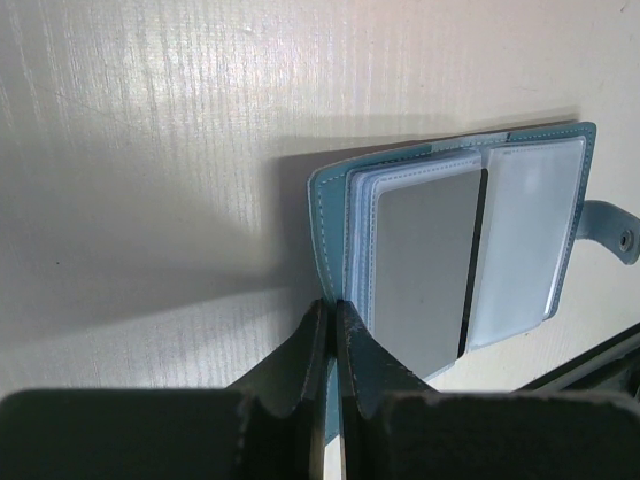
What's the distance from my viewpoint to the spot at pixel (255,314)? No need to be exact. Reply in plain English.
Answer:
Approximately 15 cm.
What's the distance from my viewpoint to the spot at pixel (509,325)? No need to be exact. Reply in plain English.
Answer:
Approximately 21 cm.
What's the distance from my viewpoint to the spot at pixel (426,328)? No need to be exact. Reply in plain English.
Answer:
Approximately 18 cm.
